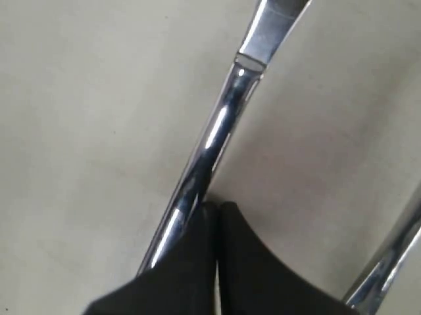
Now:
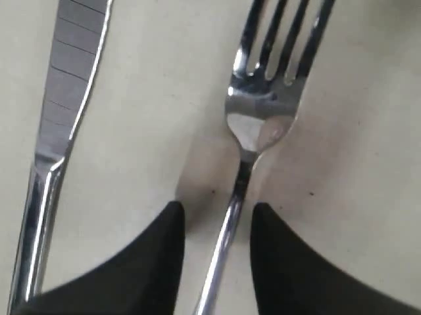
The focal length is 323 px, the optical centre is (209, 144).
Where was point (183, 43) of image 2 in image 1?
out of view
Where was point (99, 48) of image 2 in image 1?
out of view
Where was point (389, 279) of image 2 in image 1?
out of view
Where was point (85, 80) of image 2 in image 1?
out of view
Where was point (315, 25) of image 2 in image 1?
out of view
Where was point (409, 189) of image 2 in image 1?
out of view
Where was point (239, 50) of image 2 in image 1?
out of view
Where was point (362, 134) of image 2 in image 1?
out of view
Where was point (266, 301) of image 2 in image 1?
on the gripper
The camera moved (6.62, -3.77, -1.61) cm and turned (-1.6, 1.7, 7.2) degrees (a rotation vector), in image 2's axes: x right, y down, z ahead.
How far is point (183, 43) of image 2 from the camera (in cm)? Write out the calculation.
Same point in image 1: out of view, so can't triangulate
Depth by eye ~ 11.4 cm
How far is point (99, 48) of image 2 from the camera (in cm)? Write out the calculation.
Same point in image 1: out of view, so can't triangulate
Depth by eye ~ 11.7 cm
